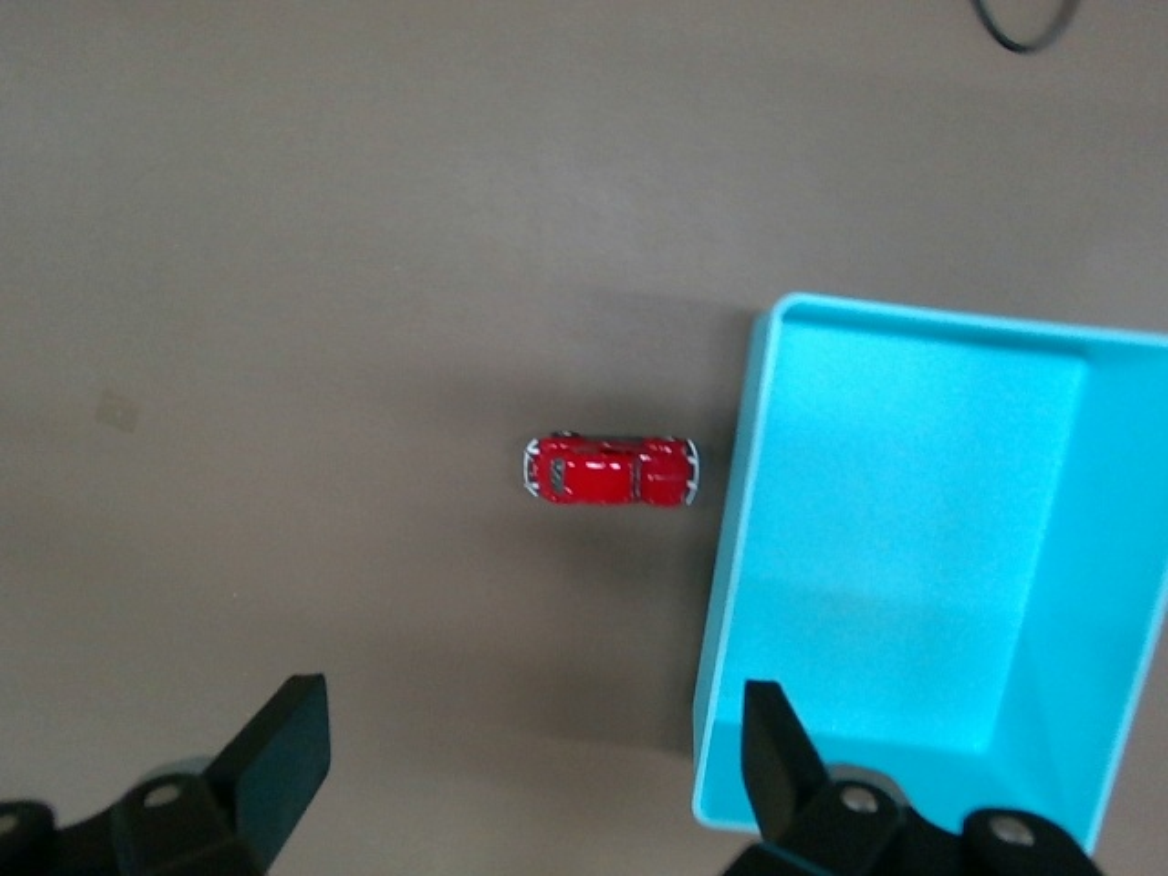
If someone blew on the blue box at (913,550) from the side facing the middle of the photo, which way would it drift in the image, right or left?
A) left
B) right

B

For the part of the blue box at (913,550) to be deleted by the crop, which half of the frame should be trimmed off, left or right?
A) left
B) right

B

